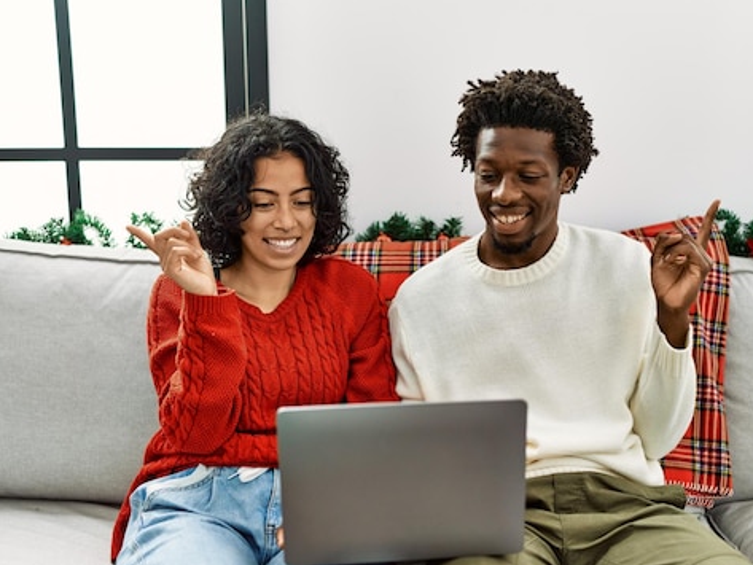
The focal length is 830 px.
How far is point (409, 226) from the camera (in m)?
1.786
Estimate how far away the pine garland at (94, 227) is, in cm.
183.0
